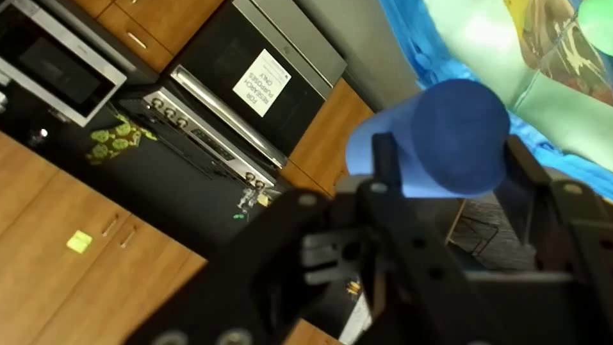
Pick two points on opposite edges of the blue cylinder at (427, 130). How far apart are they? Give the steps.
Actual size ≈ 3.6 cm
Edges: (427, 89), (427, 197)
Size in the image = 197 - 89 = 108 px
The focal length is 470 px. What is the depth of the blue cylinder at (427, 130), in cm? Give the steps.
Distance = focal length * actual size / size in the image = 470 * 3.6 / 108 = 15.7 cm
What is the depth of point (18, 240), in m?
2.038
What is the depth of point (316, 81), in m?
2.700
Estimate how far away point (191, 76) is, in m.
2.214
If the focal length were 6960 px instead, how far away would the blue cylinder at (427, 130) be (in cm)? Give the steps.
Distance = focal length * actual size / size in the image = 6960 * 3.6 / 108 = 232.0 cm
